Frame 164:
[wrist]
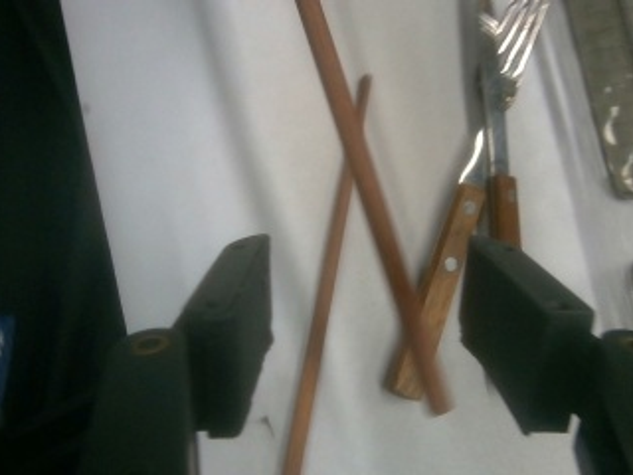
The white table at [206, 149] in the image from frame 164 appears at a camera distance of 18.3 centimeters.
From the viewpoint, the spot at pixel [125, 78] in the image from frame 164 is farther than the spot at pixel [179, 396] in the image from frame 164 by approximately 12.2 centimeters.
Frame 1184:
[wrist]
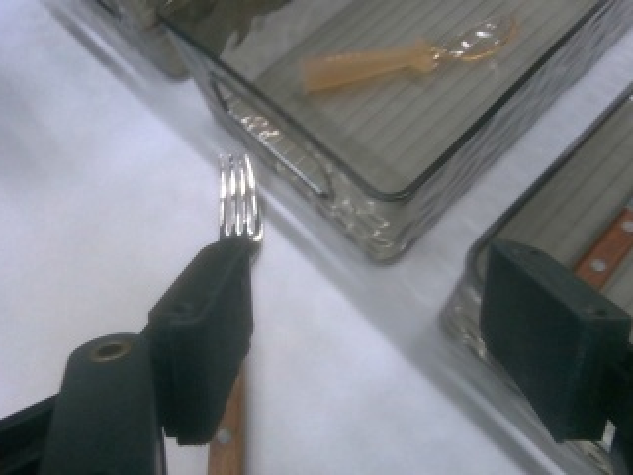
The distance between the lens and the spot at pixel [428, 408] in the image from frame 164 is 19.4 centimeters.
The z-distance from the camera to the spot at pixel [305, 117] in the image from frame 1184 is 26.0 centimeters.
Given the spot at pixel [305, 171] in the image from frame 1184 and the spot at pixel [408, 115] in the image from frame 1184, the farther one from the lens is the spot at pixel [408, 115] in the image from frame 1184.
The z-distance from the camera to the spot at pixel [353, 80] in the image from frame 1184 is 25.8 centimeters.
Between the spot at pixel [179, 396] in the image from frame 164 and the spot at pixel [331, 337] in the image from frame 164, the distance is 13.5 centimeters.
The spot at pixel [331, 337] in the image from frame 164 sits 18.8 centimeters from the camera.
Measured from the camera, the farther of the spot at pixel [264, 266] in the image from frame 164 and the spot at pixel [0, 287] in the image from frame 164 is the spot at pixel [0, 287] in the image from frame 164.
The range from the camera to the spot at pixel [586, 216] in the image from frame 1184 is 21.5 centimeters.
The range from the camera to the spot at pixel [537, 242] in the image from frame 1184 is 21.3 centimeters.
